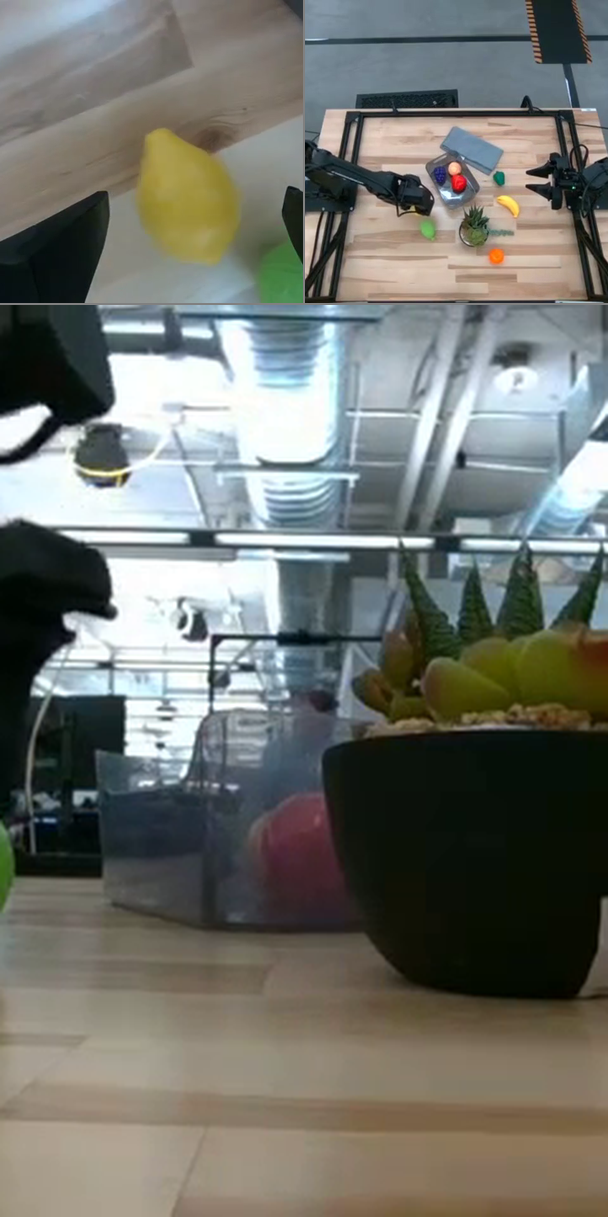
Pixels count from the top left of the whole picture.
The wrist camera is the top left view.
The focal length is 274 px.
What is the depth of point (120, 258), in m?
0.145
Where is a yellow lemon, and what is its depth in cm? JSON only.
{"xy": [187, 206], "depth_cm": 10.4}
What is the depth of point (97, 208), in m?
0.092
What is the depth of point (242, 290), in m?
0.164
